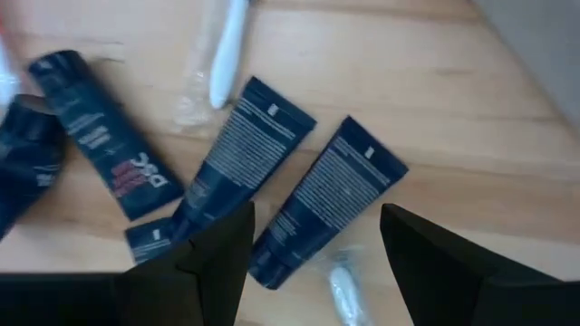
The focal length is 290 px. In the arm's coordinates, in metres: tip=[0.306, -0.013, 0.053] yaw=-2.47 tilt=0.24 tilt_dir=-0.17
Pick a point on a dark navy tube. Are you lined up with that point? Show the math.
Dark navy tube: at (355, 168)
Where the gripper would land: (324, 181)
Error right in the image ≈ 0.016 m
Error up in the image ≈ 0.008 m
Image right, in the arm's axes = (cos(yaw), sin(yaw)) = (cos(-2.47), sin(-2.47)) = (-0.783, -0.622)
Image up, in the arm's axes = (-sin(yaw), cos(yaw)) = (0.622, -0.783)
Move = error right * image right + error up * image up = 0.016 * (-0.783, -0.622) + 0.008 * (0.622, -0.783) = (-0.008, -0.016) m
Target = tip + move = (0.306, -0.013) + (-0.008, -0.016) = (0.298, -0.029) m
Length of the move = sqrt((-0.008)^2 + (-0.016)^2) = 0.018 m
Lined up (within 0.02 m)? 0.018 < 0.02, so yes
